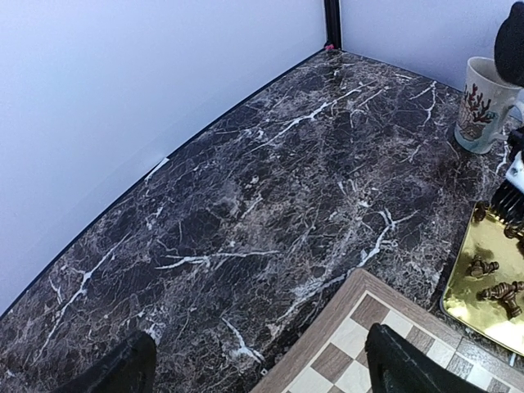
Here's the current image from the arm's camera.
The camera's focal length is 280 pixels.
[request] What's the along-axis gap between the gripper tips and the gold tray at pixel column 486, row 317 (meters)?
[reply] About 0.089 m along the axis.
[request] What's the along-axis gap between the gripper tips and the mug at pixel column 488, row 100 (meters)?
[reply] About 0.253 m along the axis.
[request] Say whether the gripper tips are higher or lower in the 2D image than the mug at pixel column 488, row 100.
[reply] In the 2D image, the gripper tips appear lower than the mug at pixel column 488, row 100.
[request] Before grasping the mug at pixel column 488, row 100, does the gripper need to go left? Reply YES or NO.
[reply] NO.
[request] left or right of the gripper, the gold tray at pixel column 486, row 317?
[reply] Confirmed: right.
